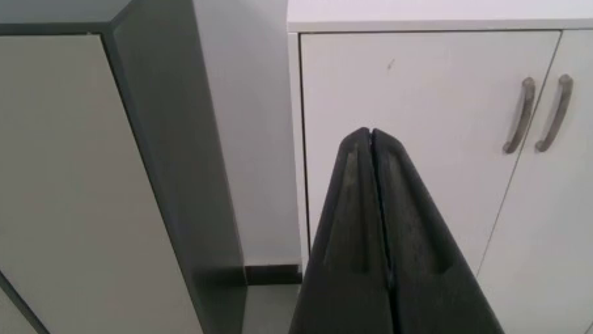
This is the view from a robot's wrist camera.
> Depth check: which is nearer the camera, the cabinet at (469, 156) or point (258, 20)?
cabinet at (469, 156)
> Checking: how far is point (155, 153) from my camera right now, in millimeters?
567
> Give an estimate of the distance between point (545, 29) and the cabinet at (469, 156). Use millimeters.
174
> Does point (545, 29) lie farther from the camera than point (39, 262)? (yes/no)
no
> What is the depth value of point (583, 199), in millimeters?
588
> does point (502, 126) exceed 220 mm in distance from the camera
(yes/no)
yes
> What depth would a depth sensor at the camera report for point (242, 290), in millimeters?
1146
